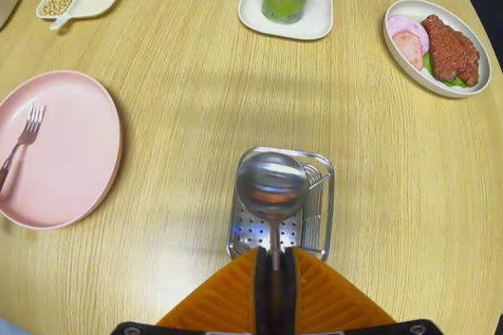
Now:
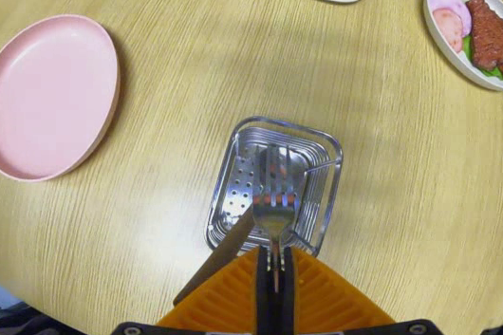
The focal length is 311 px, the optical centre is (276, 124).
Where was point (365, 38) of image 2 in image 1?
[336, 69]
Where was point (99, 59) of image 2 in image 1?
[98, 111]
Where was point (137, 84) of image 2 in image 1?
[136, 134]
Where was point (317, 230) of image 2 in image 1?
[321, 242]
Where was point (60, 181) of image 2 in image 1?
[75, 227]
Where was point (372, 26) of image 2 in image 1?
[340, 57]
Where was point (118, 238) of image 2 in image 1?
[139, 274]
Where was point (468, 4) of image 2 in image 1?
[424, 23]
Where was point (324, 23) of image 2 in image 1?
[296, 60]
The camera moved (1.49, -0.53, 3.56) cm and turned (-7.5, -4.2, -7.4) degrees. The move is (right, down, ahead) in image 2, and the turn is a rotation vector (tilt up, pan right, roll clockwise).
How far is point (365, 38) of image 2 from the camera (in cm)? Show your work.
In image 1: (336, 69)
Lens distortion: too large to triangulate
Depth ~ 34.5 cm
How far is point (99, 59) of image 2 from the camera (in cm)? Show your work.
In image 1: (98, 111)
Lens distortion: too large to triangulate
Depth ~ 29.5 cm
